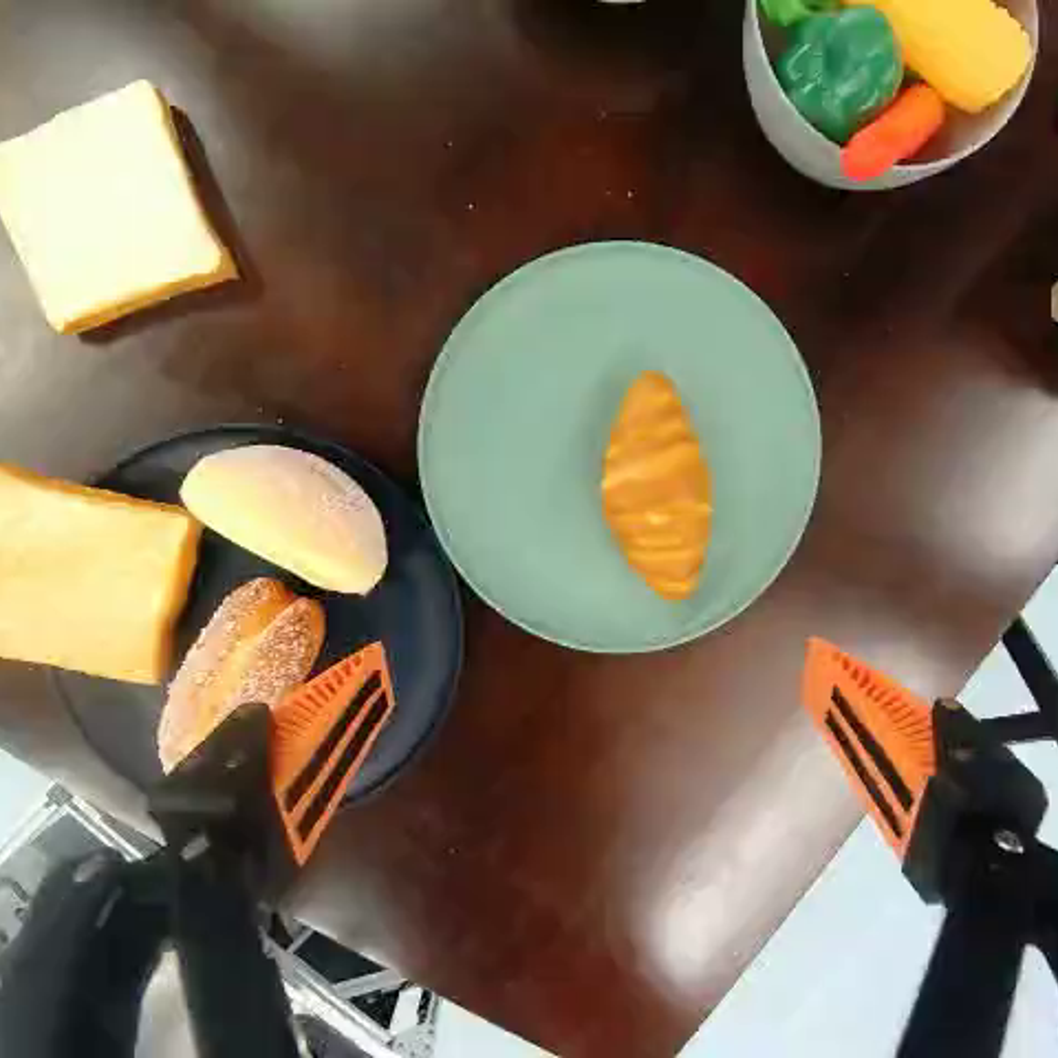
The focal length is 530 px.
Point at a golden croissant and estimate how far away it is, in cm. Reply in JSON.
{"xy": [657, 483], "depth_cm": 31.7}
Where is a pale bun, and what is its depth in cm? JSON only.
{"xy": [292, 519], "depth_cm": 28.3}
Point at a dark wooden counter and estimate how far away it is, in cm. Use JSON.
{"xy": [699, 829], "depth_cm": 38.3}
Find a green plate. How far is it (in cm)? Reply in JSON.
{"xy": [510, 538], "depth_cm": 33.6}
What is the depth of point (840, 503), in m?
0.364
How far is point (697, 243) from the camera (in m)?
0.338
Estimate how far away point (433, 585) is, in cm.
34.4
